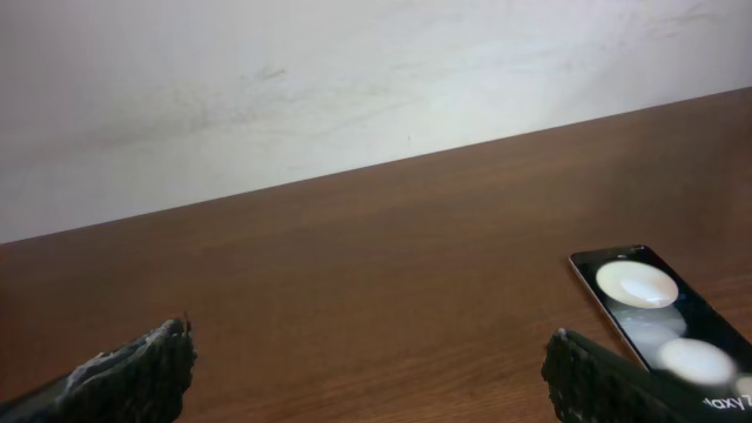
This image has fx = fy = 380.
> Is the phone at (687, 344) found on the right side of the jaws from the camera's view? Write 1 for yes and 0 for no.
1
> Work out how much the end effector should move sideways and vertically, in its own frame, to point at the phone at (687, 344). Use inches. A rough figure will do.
Move 8 inches to the right and 5 inches down.
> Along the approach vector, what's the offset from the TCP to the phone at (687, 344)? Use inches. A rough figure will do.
That'd be 5 inches.
